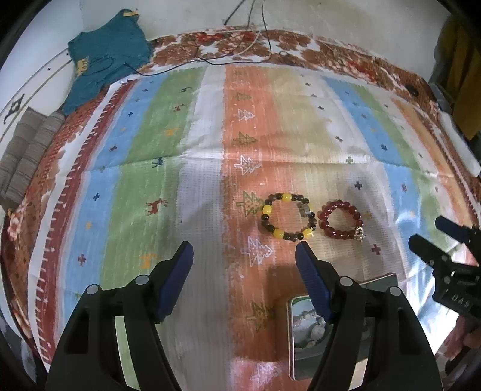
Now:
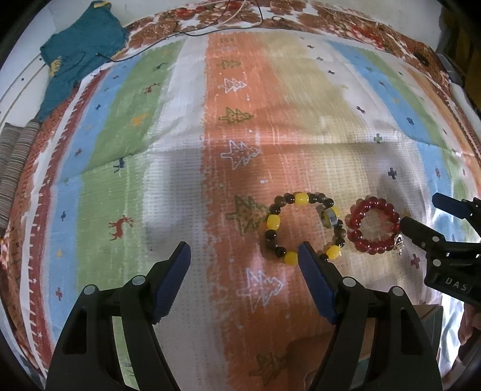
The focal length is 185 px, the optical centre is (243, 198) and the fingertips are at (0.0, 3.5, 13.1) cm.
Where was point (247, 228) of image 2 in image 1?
[249, 212]
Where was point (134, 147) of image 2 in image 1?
[169, 151]
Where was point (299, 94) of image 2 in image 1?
[292, 126]
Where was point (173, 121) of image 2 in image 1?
[199, 137]
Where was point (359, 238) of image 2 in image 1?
[326, 226]
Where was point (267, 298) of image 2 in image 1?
[260, 259]
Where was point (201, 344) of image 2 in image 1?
[212, 286]
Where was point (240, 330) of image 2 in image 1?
[241, 279]
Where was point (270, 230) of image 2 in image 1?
[264, 214]
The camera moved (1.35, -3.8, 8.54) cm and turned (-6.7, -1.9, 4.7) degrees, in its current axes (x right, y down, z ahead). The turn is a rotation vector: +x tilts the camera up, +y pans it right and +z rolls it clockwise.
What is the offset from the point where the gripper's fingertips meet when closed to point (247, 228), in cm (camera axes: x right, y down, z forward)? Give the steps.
Match in image 1: (249, 212)
Lens distortion: small
With the camera's turn undone = (249, 212) rotated by (6.7, 1.9, -4.7) degrees = (255, 190)
Parallax in y = 190 - 228 = -38 px
Pixels from centre = 190 - 198 = -8 px
Depth = (focal length * move down - pixels from centre * move ahead) / parallax = (185 * (-3.8) - (-8) * 8.54) / (-38) = (-703 - (-68.32)) / (-38) = -634.68 / (-38) = 16.7 cm
Right of the camera = (x - centre x) * depth / focal length = (247 - 243) * 16.7 / 185 = 0.4 cm
Down from the camera = (y - centre y) * depth / focal length = (228 - 198) * 16.7 / 185 = 2.7 cm
From the fingertips = (right, down, depth) - fingertips = (0.4, 2.7, 16.7) - (0.0, 3.5, 13.1) = (0.4, -0.8, 3.6) cm
Between the fingers? no
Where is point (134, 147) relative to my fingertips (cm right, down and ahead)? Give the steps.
Match in image 1: (169, 151)
Lens distortion: too large to triangulate
Depth by eye ~ 19.8 cm
Right of the camera ~ -13.9 cm
Down from the camera ~ -6.5 cm
From the fingertips = (right, down, depth) - fingertips = (-13.9, -6.5, 19.8) - (0.0, 3.5, 13.1) = (-13.9, -10.0, 6.7) cm
Between the fingers? no
